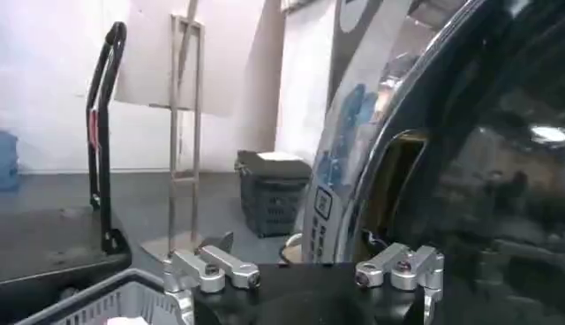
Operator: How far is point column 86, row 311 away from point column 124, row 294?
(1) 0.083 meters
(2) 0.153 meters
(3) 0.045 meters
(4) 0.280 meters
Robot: 1
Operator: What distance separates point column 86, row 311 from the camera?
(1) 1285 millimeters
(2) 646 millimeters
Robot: 2
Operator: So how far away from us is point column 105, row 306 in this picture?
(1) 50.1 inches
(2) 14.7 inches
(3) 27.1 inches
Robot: 3
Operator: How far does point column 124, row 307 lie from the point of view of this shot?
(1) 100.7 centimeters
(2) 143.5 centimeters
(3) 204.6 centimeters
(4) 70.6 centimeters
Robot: 4
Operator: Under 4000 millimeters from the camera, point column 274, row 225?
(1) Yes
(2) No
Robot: 1
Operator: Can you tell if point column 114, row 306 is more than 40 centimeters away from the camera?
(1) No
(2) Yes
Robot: 2
